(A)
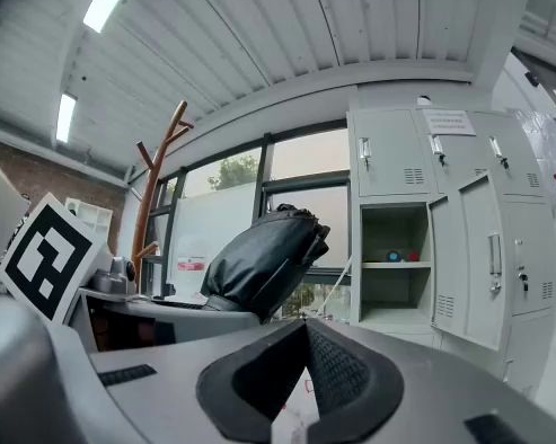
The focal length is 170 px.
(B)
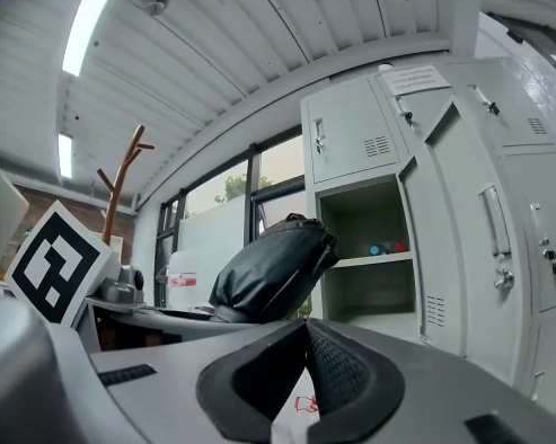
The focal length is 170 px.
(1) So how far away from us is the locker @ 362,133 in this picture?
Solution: Around 0.46 m.
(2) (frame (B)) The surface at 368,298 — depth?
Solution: Around 0.67 m.
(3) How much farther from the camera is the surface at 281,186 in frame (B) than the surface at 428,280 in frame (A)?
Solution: 1.08 m.
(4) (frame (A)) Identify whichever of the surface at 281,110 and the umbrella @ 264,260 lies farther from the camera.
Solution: The surface at 281,110.
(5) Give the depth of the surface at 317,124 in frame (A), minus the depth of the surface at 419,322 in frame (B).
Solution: 1.42 m.
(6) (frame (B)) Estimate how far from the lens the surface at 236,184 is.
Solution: Around 2.06 m.
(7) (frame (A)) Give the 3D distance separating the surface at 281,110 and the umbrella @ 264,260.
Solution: Around 1.91 m.
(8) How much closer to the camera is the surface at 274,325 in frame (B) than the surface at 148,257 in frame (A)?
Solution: 2.71 m.
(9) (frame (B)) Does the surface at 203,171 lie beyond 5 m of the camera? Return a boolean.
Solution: False
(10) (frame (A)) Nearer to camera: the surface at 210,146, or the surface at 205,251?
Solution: The surface at 205,251.
